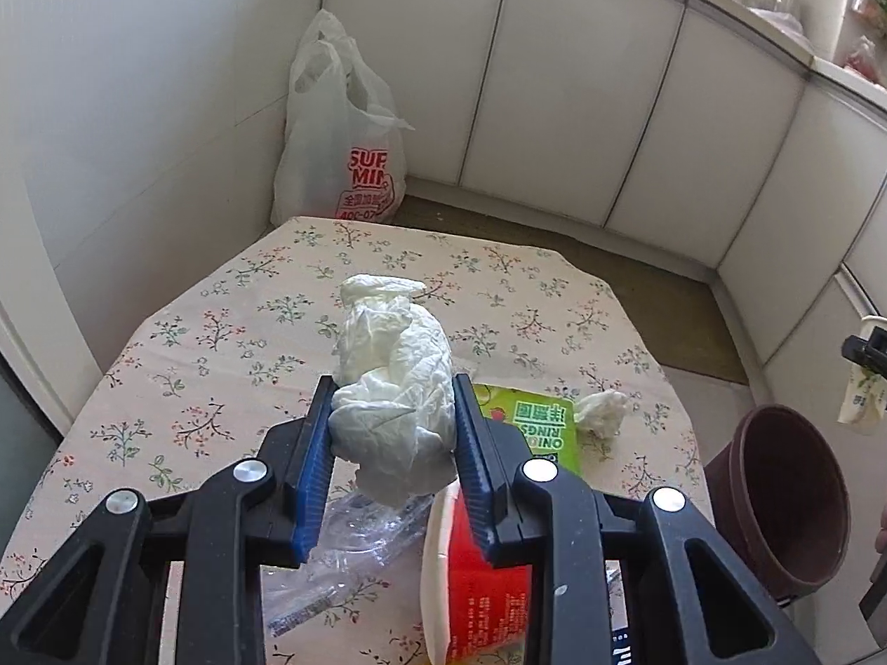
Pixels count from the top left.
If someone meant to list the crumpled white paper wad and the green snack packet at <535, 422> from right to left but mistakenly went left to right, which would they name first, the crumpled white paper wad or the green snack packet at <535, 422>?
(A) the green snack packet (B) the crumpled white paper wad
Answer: (B) the crumpled white paper wad
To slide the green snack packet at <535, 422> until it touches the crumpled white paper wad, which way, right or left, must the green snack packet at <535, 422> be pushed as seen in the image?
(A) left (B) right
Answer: (A) left
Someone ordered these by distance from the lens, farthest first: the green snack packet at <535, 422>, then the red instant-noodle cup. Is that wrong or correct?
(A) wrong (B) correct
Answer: (B) correct
